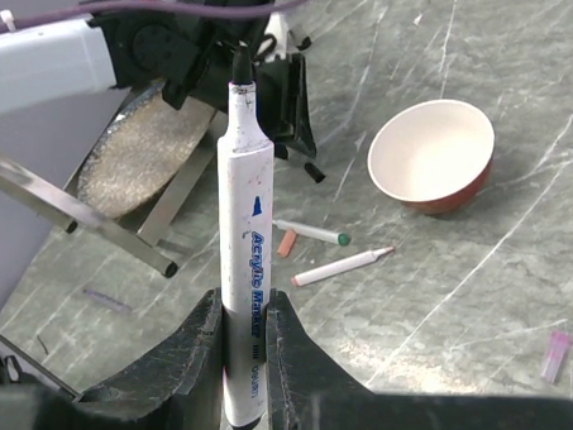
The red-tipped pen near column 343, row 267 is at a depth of 20.5 inches.
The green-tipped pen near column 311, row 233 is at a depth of 22.1 inches.
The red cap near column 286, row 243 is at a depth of 22.4 inches.
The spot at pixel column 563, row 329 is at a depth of 15.8 inches.
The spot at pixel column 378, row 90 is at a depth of 25.0 inches.
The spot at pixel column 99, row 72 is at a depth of 15.5 inches.
